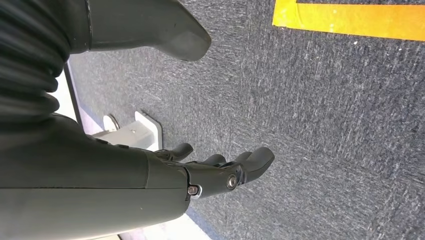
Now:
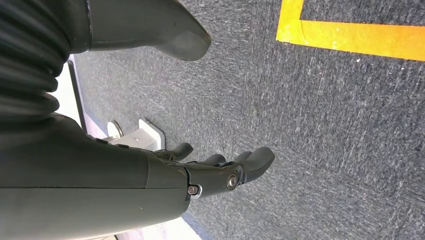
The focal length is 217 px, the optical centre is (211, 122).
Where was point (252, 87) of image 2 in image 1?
[249, 74]
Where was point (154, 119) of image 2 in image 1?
[150, 110]
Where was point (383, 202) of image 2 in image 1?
[380, 185]
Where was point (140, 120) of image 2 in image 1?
[136, 112]
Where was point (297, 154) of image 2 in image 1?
[294, 140]
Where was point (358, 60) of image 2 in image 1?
[355, 43]
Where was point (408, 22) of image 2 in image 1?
[406, 1]
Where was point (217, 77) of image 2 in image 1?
[213, 65]
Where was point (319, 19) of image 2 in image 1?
[315, 2]
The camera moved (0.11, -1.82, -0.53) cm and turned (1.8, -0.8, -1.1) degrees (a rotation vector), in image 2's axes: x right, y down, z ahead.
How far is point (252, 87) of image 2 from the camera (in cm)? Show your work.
In image 1: (249, 74)
Lens distortion: small
With the camera's turn undone = (249, 74) rotated by (-1.8, 0.8, 1.1) degrees = (253, 82)
Shift in y = 82 − 87 = -5 px, too small to triangulate
Depth ≈ 77.4 cm
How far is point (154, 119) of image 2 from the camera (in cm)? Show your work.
In image 1: (150, 110)
Lens distortion: small
With the camera's turn undone = (150, 110) rotated by (-1.8, 0.8, 1.1) degrees = (154, 116)
Shift in y = 116 − 119 = -3 px, too small to triangulate
Depth ≈ 141.8 cm
